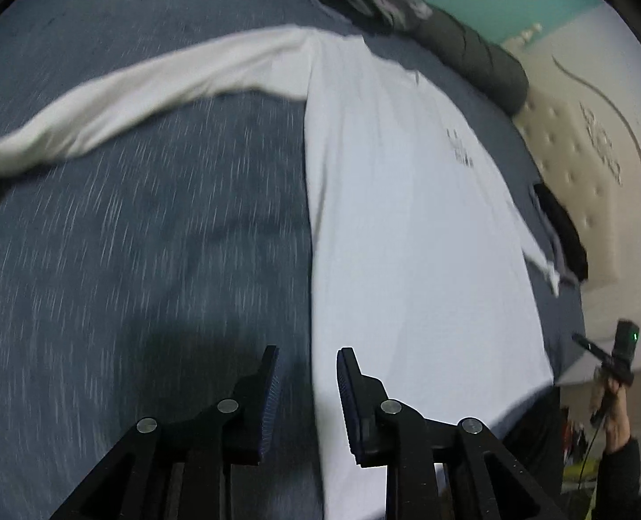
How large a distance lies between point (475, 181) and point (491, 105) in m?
0.794

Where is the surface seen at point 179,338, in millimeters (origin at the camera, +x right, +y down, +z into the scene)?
(-84, 46, 142)

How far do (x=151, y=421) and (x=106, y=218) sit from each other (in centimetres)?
14.2

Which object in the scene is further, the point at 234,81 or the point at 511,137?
the point at 511,137

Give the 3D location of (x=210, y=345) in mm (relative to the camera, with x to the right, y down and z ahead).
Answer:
(-67, 51, 150)

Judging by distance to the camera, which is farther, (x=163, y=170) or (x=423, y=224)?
(x=423, y=224)

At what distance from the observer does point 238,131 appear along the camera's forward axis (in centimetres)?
21.1

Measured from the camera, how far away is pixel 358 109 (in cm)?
30.0

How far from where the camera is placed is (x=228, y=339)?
0.516ft

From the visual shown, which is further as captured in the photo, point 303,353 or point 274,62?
point 274,62

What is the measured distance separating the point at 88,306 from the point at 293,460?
164mm

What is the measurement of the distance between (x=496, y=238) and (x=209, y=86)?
462mm

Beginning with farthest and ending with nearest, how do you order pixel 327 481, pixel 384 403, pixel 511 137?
pixel 511 137
pixel 327 481
pixel 384 403

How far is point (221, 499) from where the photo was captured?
0.125 ft

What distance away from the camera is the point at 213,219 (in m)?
0.180

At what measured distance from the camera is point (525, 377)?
33.3cm

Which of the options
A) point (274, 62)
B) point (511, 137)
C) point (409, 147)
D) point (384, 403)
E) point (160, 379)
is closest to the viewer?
point (384, 403)

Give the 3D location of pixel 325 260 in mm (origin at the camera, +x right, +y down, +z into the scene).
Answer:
(4, 0, 212)

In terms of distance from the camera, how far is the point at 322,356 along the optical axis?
0.183 metres

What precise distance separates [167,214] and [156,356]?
9.4 centimetres

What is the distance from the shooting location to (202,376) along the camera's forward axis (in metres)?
0.140

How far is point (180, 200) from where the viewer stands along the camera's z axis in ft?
0.562

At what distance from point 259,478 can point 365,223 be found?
22.2cm
